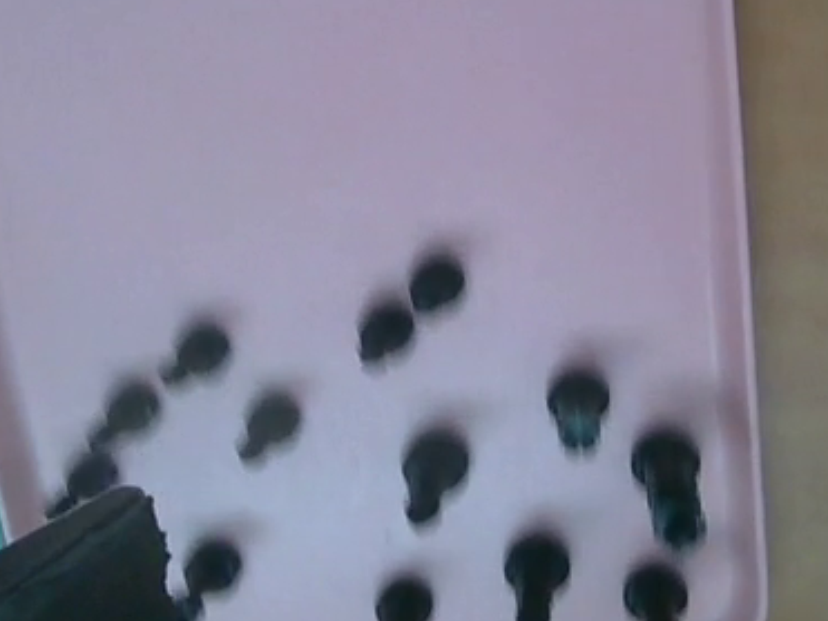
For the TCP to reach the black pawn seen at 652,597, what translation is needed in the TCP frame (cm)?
4.0 to the right, 12.8 down and 11.0 forward
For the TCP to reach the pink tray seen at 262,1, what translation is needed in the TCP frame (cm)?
6.8 to the left, 2.9 up and 16.2 forward
